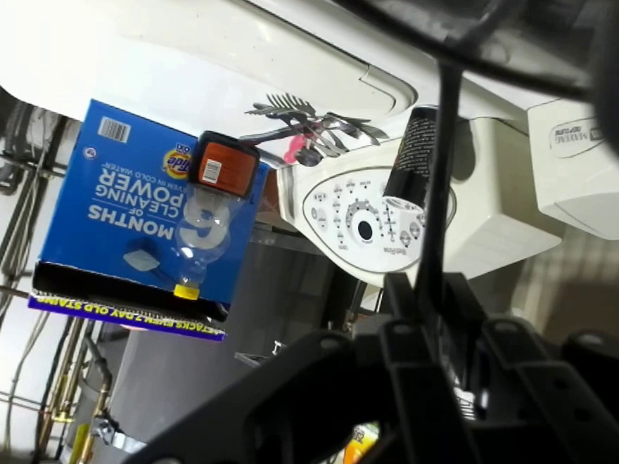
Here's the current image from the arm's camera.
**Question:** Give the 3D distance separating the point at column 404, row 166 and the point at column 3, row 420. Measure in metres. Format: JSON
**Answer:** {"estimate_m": 2.189}

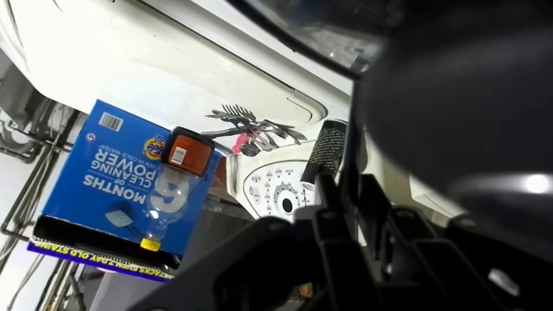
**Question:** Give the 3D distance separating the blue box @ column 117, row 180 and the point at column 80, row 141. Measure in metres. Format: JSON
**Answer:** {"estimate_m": 0.106}

